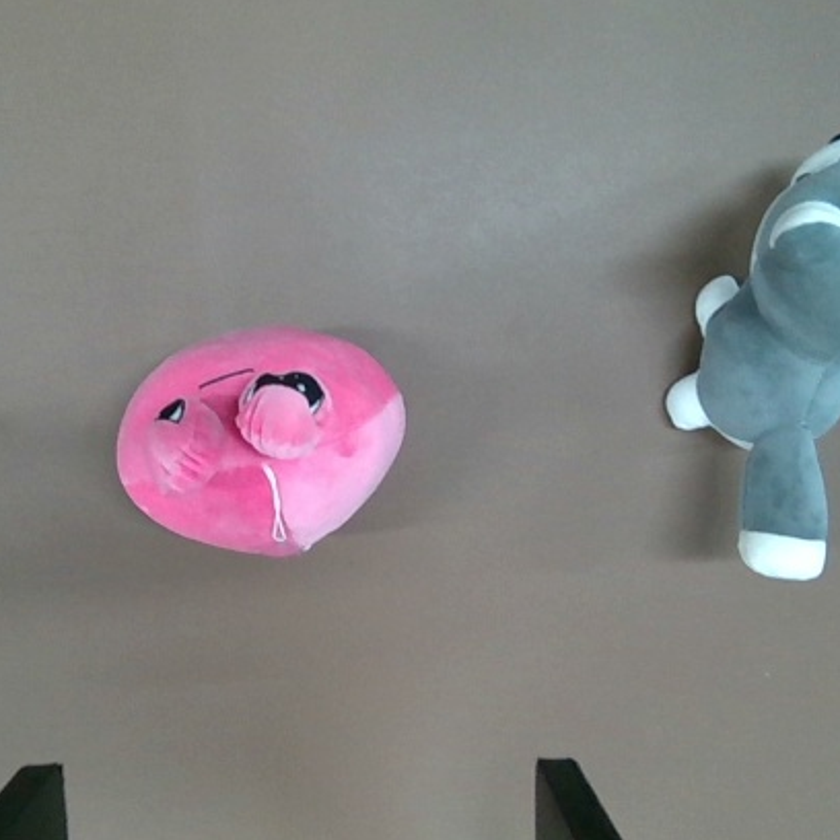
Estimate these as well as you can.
How should the jaws travel relative to themselves to get to the pink plush?
1: left 36 millimeters, down 56 millimeters and forward 266 millimeters 2: right 36 millimeters, down 56 millimeters and forward 266 millimeters 3: right 36 millimeters, up 56 millimeters and forward 266 millimeters 4: left 36 millimeters, up 56 millimeters and forward 266 millimeters
-> 4
